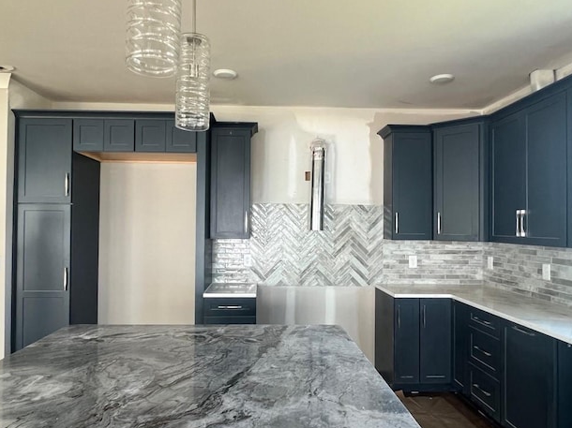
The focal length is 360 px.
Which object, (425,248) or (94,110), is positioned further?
(425,248)

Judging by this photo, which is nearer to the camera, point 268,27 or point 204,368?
point 204,368

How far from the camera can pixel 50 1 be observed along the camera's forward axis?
7.00 feet

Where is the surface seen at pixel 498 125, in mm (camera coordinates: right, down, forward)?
(1904, -790, 3297)

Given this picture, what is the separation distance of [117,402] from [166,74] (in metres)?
1.27

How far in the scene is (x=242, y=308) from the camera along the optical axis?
131 inches

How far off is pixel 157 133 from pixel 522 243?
10.7ft

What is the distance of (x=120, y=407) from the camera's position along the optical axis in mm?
1151

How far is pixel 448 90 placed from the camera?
3480mm

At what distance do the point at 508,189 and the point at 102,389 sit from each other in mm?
3261

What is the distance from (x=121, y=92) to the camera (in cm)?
360

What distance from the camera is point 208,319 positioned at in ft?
10.8

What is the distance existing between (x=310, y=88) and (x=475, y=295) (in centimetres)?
244

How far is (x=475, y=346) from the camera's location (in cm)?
301

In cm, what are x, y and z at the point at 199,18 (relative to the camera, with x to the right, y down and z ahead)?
(-55, -124, 230)

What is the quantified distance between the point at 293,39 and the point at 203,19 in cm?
63

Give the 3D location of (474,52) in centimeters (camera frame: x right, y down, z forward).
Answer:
(140, -119, 272)

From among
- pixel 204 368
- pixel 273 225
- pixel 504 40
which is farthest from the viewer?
pixel 273 225

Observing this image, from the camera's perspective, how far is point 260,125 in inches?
158

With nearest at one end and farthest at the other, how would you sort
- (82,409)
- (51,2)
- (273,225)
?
(82,409) < (51,2) < (273,225)

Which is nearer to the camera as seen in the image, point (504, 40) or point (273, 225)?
point (504, 40)

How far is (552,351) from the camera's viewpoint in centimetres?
216

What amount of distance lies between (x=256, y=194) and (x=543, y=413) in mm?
2946
